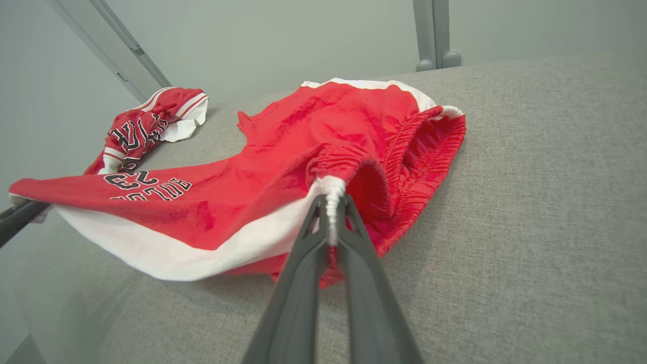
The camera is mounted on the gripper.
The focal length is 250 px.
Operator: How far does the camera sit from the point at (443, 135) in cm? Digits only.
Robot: 19.0
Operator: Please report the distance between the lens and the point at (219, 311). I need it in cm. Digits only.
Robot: 17.8
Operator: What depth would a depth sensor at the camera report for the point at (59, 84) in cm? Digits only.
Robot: 71.1
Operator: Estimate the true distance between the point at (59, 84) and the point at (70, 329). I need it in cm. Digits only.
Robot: 84.1
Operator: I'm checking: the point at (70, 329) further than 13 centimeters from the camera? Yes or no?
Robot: yes
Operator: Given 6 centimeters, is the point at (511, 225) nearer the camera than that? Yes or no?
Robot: no
